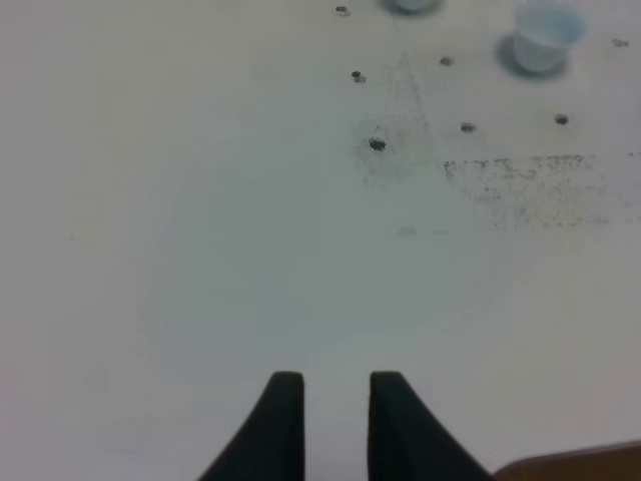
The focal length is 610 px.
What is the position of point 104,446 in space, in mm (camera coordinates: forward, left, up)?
(310, 112, -102)

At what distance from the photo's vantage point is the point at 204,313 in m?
0.352

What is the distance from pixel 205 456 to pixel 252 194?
166mm

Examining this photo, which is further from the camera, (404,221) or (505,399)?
(404,221)

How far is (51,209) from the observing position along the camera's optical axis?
382 millimetres

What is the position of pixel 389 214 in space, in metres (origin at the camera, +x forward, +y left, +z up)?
(0.397, -0.041, 0.019)

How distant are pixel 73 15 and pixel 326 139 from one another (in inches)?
8.99

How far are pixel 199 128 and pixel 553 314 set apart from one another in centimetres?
26.2

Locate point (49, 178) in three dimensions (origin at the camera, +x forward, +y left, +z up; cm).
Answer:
(39.5, 17.8, 4.2)

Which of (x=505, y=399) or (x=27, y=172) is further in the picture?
(x=27, y=172)

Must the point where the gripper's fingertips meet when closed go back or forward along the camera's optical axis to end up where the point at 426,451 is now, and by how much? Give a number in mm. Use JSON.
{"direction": "back", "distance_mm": 35}

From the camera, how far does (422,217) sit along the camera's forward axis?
0.397 metres

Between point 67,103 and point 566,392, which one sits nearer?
point 566,392

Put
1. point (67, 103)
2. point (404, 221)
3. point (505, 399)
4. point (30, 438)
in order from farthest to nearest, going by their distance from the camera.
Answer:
1. point (67, 103)
2. point (404, 221)
3. point (505, 399)
4. point (30, 438)

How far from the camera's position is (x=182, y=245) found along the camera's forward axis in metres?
0.375

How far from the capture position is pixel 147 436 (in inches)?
12.36

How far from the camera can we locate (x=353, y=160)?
418 mm

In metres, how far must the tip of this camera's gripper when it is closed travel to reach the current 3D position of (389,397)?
0.020

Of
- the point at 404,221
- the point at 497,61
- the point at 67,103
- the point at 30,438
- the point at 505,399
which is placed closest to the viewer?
the point at 30,438

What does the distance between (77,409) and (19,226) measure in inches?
4.94

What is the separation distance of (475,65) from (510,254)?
0.553 feet

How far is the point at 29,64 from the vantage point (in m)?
0.447

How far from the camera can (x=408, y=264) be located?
1.241 ft

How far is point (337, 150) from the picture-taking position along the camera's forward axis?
1.385 feet

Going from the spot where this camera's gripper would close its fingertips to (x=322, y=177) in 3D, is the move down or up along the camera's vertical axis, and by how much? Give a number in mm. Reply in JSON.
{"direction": "up", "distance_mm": 75}

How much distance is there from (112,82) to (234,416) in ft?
0.861

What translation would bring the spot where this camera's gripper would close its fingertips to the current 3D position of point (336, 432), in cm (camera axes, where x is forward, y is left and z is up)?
(19.8, -0.2, -6.9)
